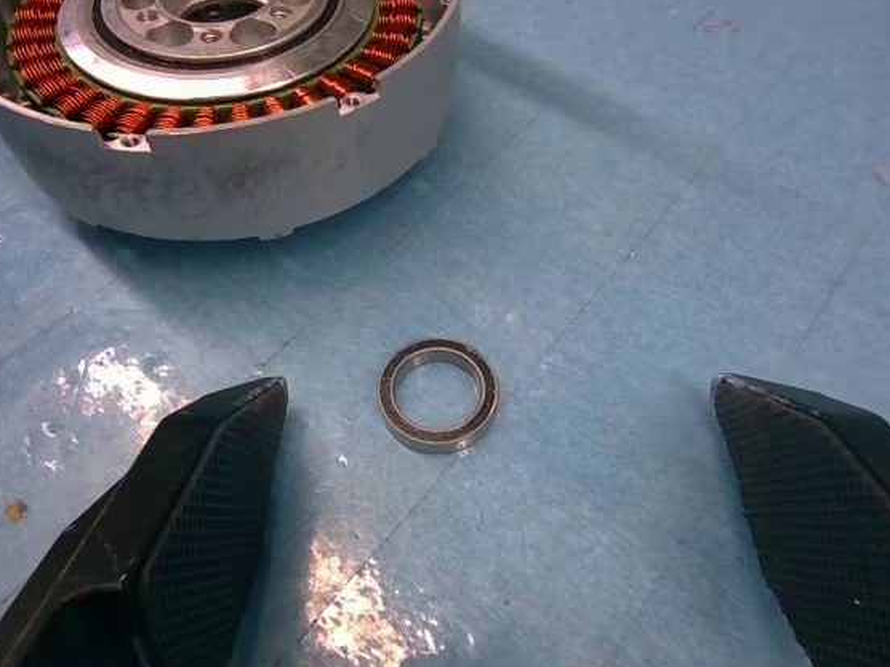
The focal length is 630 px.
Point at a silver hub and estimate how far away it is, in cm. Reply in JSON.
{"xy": [172, 21], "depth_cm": 12.1}
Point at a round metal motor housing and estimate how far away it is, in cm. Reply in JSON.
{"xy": [261, 178], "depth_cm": 11.0}
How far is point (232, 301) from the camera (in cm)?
12.2
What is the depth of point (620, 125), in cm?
15.1
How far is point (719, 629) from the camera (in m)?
0.092
